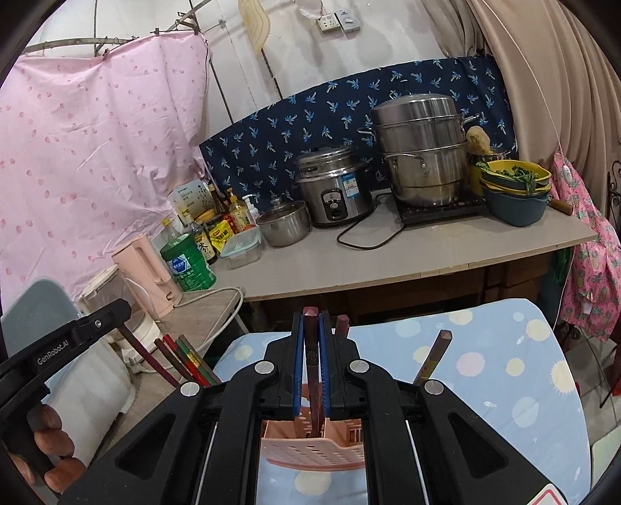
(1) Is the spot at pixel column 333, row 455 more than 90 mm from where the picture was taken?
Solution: yes
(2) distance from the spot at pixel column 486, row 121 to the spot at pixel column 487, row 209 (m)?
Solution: Around 0.421 m, point to point.
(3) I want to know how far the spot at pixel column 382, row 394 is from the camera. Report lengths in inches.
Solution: Maybe 2.4 in.
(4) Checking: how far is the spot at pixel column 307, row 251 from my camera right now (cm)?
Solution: Somewhere near 74.4 cm.
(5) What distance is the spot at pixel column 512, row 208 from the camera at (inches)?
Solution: It's 18.0 in away.
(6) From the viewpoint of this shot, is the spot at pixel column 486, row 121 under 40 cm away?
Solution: no
